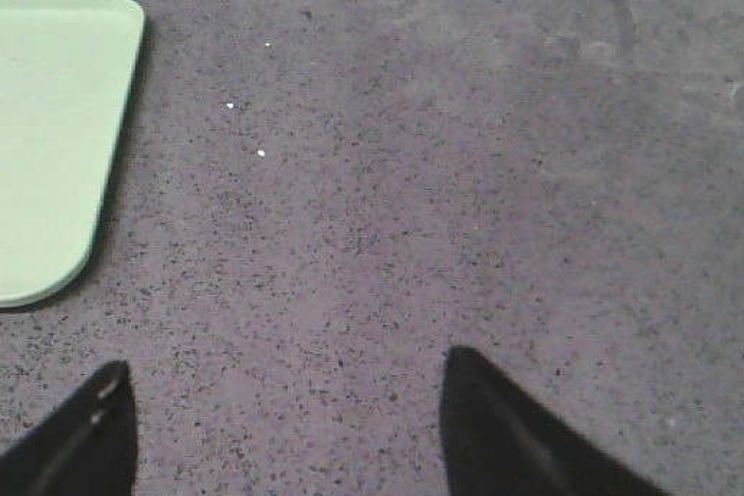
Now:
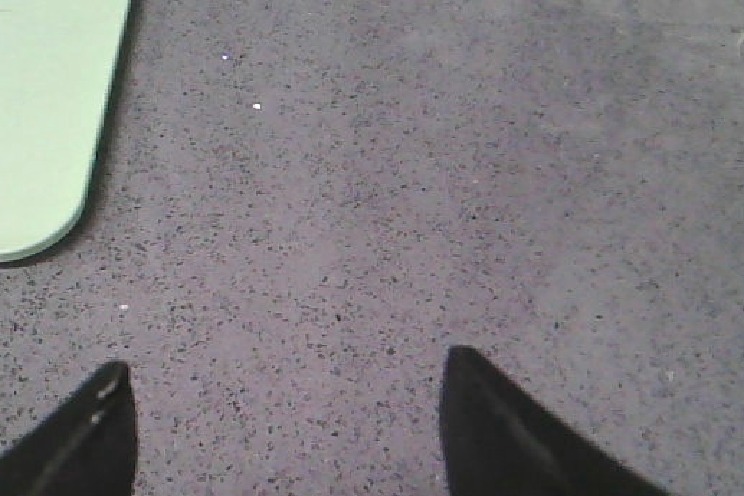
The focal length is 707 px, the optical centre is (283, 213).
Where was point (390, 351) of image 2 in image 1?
[392, 397]
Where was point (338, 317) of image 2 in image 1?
[341, 362]
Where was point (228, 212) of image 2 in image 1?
[232, 257]
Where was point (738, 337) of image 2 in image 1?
[738, 384]
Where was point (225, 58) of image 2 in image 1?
[230, 106]
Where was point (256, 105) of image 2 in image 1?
[260, 152]
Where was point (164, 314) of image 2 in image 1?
[168, 359]
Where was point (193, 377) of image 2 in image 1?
[196, 423]
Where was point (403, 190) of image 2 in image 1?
[404, 236]
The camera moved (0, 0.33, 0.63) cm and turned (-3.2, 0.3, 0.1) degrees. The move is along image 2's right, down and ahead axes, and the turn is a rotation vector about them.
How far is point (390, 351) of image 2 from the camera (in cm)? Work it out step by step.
Match in image 1: (392, 397)
Lens distortion: small
With the camera's turn undone = (392, 397) rotated by (3.2, -0.3, -0.1) degrees = (387, 355)
Parallax in y = 355 - 351 = 4 px, too small to triangulate
Depth: about 29.9 cm
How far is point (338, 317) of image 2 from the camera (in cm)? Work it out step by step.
Match in image 1: (341, 362)
Lens distortion: small
With the camera's turn undone = (341, 362) rotated by (3.2, -0.3, -0.1) degrees = (337, 321)
Parallax in y = 321 - 317 = 4 px, too small to triangulate
Depth: about 31.0 cm
